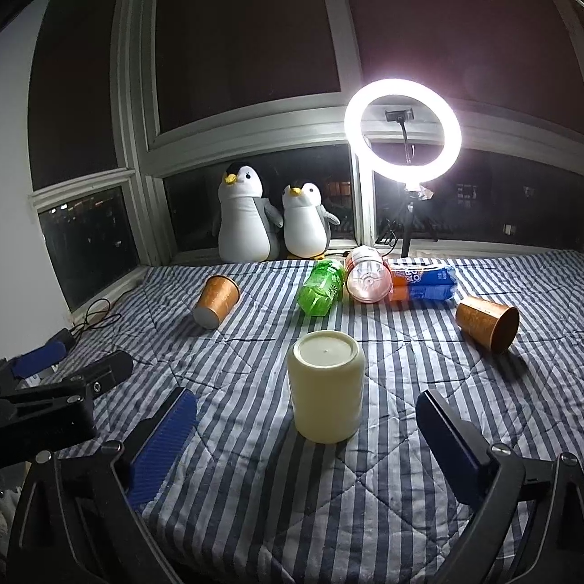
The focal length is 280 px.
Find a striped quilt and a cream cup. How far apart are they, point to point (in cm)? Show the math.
Striped quilt: pixel (528, 404), depth ≈ 24.9 cm
Cream cup: pixel (326, 387), depth ≈ 23.3 cm
Gap in the image plane ≈ 26.5 cm
Depth gap = 24.9 − 23.3 = 1.6 cm
Total distance = √(gap in the image plane² + depth gap²) = √(26.5² + 1.6²) = 26.5 cm
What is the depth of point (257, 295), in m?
0.586
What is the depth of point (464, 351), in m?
0.358
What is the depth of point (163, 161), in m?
0.734
